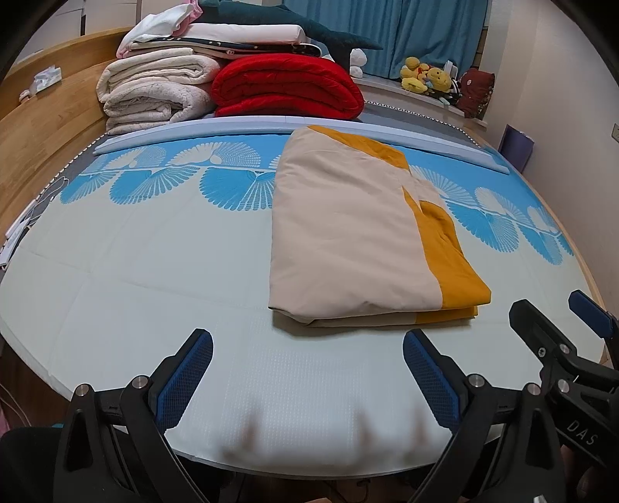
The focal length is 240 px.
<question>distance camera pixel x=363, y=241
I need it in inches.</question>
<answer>around 11.5 in</answer>
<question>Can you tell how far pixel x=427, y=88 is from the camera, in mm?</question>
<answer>around 1038 mm</answer>
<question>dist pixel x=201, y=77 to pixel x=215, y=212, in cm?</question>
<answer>around 70.0 cm</answer>
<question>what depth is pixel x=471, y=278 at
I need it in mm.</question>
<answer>around 272 mm</answer>
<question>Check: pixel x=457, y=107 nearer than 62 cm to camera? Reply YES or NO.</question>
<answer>NO</answer>
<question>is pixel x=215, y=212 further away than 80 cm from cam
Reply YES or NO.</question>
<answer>NO</answer>
